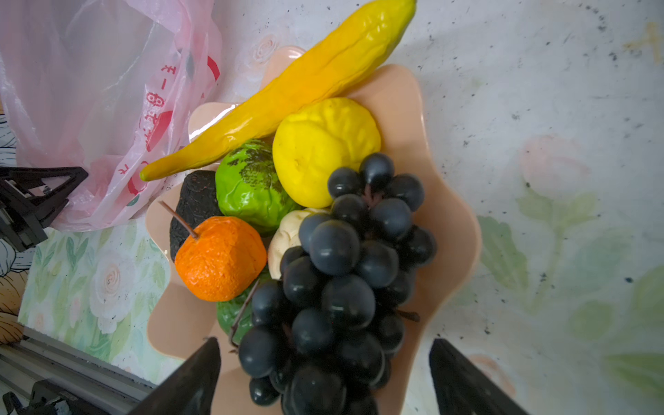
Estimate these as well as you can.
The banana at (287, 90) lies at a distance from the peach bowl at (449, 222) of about 125 mm.
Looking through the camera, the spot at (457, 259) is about 112 mm away.
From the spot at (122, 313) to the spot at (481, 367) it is 412 mm.
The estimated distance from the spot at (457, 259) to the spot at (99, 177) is 438 mm.
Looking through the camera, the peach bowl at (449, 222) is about 118 mm away.
